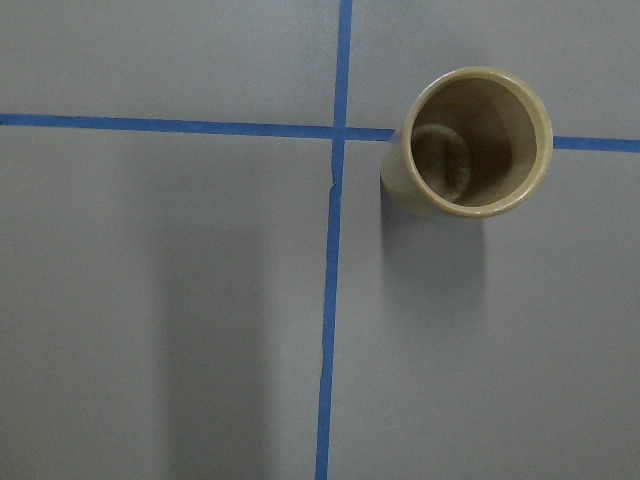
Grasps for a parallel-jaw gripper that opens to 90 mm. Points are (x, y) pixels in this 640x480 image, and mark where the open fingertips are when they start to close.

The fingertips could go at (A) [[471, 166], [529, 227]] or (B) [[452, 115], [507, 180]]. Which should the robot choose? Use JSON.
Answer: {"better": "A", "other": "too_narrow"}

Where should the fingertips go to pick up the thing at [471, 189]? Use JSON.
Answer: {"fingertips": [[402, 101], [485, 225]]}

